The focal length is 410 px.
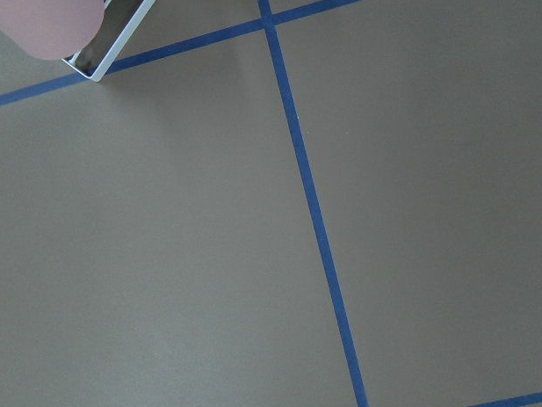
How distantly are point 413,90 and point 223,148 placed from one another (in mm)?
181

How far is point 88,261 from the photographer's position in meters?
0.405

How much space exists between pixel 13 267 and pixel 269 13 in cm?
35.3

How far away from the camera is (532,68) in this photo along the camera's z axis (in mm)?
360

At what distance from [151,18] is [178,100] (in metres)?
0.080

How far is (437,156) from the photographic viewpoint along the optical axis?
0.372 meters

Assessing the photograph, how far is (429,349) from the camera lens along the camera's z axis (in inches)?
15.16

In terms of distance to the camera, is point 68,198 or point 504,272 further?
point 68,198

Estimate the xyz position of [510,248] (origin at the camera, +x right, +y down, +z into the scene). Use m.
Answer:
(0.220, 0.041, 0.372)

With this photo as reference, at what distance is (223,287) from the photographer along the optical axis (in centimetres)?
39.6

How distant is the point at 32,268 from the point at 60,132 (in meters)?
0.139

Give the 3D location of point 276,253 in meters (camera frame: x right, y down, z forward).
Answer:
(0.005, 0.048, 0.390)

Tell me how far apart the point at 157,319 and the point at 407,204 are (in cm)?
26.5

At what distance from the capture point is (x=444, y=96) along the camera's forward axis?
1.207 feet

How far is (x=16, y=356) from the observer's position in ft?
1.372

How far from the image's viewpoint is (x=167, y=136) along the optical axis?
390 mm

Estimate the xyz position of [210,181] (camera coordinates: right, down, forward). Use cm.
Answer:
(-5.8, -2.1, 39.0)

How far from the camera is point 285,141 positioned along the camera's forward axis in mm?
381

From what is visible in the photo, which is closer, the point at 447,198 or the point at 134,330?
the point at 447,198

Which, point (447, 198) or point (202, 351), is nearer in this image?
point (447, 198)

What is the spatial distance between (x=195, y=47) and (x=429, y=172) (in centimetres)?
24.5
